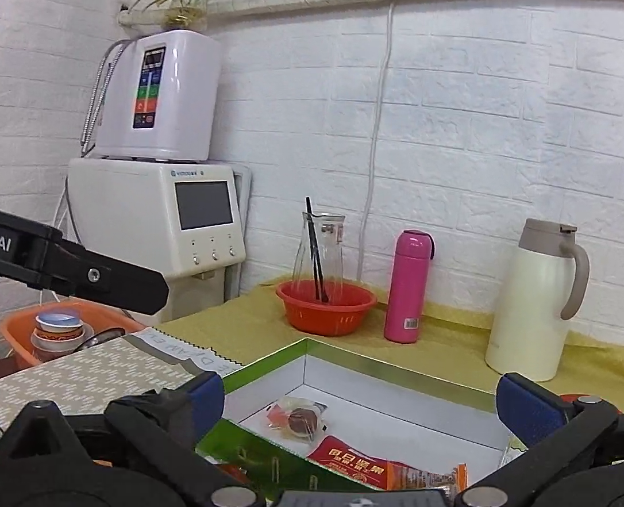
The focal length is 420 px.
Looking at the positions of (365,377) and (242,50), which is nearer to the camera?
(365,377)

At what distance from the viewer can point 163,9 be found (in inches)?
34.85

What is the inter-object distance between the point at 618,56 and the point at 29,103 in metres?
1.31

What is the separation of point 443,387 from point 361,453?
0.396 ft

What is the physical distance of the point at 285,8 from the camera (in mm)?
853

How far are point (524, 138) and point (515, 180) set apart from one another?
7.9 cm

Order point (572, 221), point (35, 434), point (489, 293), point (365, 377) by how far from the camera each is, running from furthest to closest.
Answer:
1. point (489, 293)
2. point (572, 221)
3. point (365, 377)
4. point (35, 434)

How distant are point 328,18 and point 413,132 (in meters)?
0.33

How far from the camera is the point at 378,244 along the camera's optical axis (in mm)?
838

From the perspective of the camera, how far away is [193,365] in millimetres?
565

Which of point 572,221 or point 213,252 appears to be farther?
point 213,252

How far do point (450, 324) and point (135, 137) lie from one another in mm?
750

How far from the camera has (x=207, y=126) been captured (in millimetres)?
894

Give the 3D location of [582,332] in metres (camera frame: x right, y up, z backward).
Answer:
(0.487, -0.143, -0.655)

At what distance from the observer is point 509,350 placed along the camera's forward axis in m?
0.62

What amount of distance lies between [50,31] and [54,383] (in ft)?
3.00

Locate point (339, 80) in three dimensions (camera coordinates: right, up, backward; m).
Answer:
(0.051, 0.359, -0.839)

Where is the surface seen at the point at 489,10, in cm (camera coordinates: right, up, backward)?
(32.4, 47.2, -67.0)

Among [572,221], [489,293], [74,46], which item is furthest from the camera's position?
[74,46]

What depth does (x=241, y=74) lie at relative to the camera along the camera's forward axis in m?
0.96

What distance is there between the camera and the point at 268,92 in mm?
925

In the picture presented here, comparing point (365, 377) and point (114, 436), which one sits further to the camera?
point (365, 377)

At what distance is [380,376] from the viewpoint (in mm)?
485
